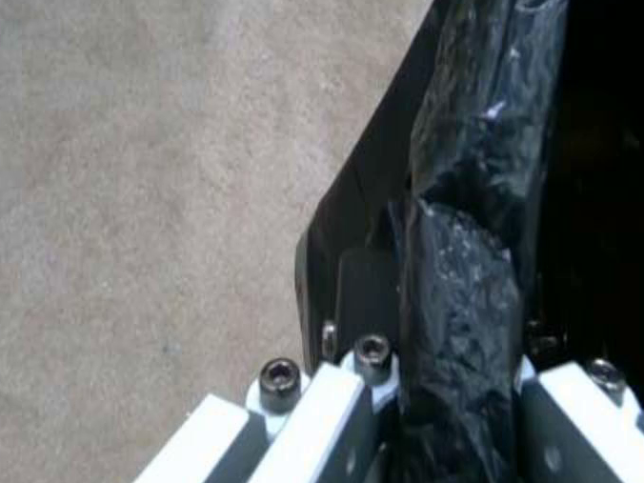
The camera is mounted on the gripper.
Looking at the spot at 33,352 and the spot at 508,291, what sits nearer the lens is the spot at 508,291.
The estimated distance from the spot at 132,89 to the spot at 33,352 is 0.256 metres.
Relative to the camera, the spot at 300,447 sits at a depth of 0.075 metres.
Looking through the camera, the spot at 132,89 is about 0.589 metres away.
The range from the camera to the spot at 502,291 is 0.086 metres.
From the lens, the spot at 263,10 is about 0.674 metres away.
The estimated depth of the spot at 315,460 from the camera is 0.072 metres.
